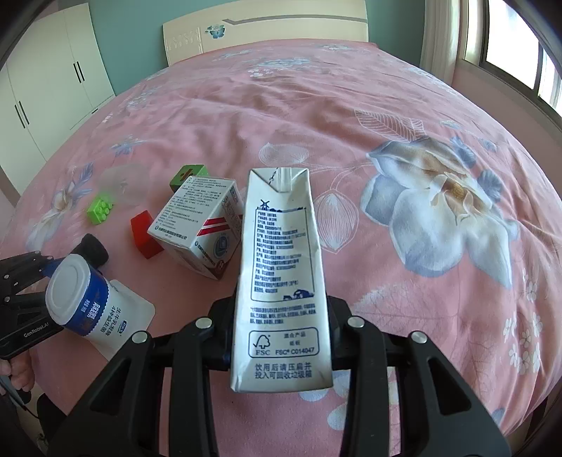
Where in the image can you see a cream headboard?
(267,31)

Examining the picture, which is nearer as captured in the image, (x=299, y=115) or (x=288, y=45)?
(x=299, y=115)

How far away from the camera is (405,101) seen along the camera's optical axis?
1.023 ft

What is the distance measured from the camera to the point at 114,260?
0.160 metres

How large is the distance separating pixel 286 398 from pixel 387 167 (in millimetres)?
207

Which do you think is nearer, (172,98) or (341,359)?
(341,359)

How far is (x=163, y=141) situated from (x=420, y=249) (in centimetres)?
34.6

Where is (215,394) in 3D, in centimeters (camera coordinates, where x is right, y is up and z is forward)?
(-3.6, -9.4, 9.3)

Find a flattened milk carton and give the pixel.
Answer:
[281, 281]

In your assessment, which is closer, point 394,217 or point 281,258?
point 281,258

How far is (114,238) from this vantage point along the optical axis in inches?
6.94

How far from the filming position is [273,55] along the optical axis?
0.749 m

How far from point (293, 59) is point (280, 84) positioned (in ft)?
1.358

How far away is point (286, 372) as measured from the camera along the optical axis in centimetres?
6.2

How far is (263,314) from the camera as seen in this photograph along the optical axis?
0.256 ft

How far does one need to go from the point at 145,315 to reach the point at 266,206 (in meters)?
0.120

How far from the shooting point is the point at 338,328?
0.074m

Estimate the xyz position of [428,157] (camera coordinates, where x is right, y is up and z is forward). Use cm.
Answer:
(17.0, 8.3, 19.2)

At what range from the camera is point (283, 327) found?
74mm
